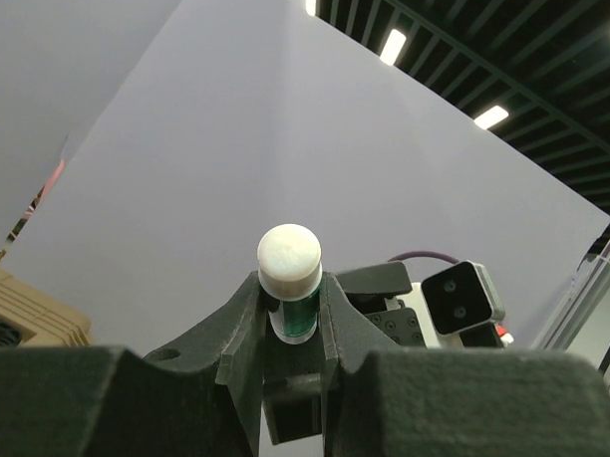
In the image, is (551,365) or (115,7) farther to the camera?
(115,7)

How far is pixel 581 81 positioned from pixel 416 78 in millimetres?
1271

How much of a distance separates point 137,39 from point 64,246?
1.504 ft

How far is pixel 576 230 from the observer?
78.3 cm

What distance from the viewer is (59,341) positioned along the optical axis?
572mm

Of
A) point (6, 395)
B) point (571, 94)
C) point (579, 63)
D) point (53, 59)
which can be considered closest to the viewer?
point (6, 395)

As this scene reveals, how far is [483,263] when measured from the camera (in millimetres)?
788

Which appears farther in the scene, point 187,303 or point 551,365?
point 187,303

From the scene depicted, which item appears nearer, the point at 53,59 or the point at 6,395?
the point at 6,395

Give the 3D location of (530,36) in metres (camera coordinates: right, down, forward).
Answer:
(1.247, -1.062, 2.118)

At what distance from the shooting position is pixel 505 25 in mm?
2159

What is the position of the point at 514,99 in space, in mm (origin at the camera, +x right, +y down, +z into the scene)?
(1421, -877, 2603)

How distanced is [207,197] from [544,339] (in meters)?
0.75

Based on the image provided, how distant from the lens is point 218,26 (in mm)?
806

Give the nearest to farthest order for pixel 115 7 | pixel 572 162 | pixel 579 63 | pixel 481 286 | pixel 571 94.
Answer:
pixel 481 286 → pixel 115 7 → pixel 579 63 → pixel 571 94 → pixel 572 162

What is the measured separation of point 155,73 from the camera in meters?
0.81

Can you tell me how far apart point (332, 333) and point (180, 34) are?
0.88m

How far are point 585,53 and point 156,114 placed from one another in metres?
2.23

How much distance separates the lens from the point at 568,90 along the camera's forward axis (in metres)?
2.28

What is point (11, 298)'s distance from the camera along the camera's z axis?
1.956 ft

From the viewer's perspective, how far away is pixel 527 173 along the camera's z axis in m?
0.78

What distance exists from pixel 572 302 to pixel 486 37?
6.856ft

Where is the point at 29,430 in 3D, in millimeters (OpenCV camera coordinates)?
(-21, 16, 30)
